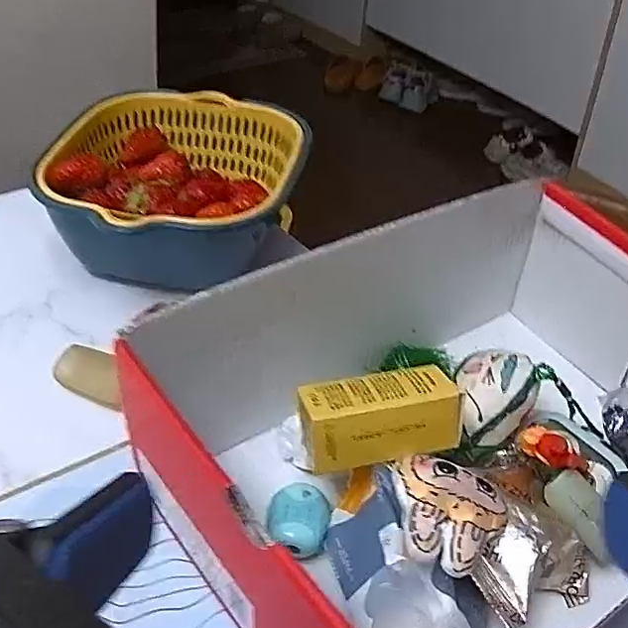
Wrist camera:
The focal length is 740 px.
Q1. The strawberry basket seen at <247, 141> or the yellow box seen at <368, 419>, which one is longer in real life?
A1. the strawberry basket

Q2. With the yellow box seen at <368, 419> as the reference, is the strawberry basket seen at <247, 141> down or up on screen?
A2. up

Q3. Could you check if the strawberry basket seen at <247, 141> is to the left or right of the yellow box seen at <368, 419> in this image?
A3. left

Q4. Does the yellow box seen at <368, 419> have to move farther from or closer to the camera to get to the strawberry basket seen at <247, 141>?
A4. farther

